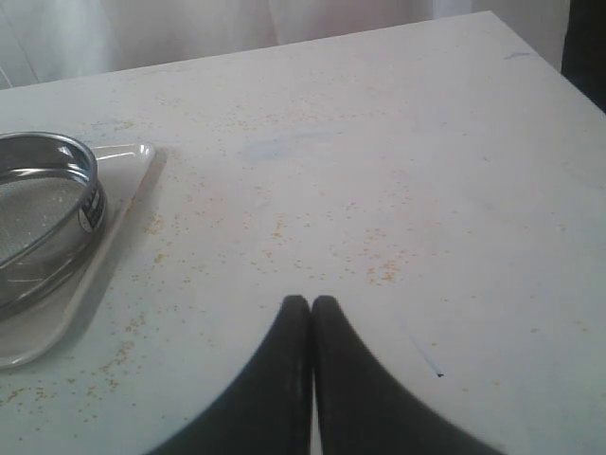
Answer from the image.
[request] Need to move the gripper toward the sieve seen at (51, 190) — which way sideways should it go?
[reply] Left
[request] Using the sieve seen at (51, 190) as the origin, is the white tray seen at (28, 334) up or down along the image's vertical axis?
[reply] Down
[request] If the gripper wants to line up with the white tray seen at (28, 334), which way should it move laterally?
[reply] Left
